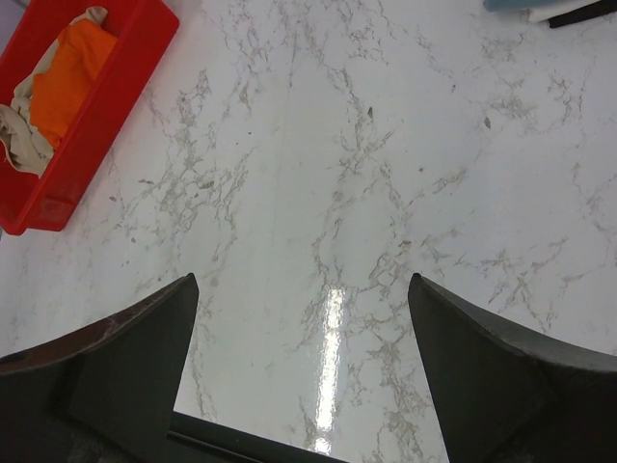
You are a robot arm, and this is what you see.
Estimate depth: the point at [386, 188]. A rough figure will do.
418 mm
Report the depth value at the point at [611, 173]. A rough figure will do.
336 mm
How far away from the viewer does the point at [541, 405] sit? A rough figure will do.
66 mm
which is nearer, the point at [602, 291] or the point at [339, 25]
the point at [602, 291]
I want to know how far the point at [541, 405] is from the point at [611, 173]. A rough figure will do.
366 mm
What's the length of the vector from the point at [593, 75] to the point at [262, 311]? A rough figure will do.
419 mm
Work out how far the point at [262, 311] is from the camera's viewpoint. A rough figure will do.
453 mm
